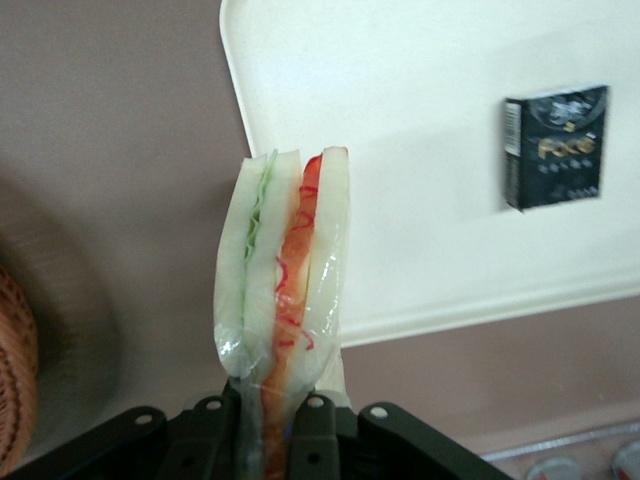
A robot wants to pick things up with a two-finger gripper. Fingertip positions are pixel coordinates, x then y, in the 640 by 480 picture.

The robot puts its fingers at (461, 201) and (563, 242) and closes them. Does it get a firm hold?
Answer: No

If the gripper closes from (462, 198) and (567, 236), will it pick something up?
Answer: No

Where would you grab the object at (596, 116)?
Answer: [[482, 129], [609, 115]]

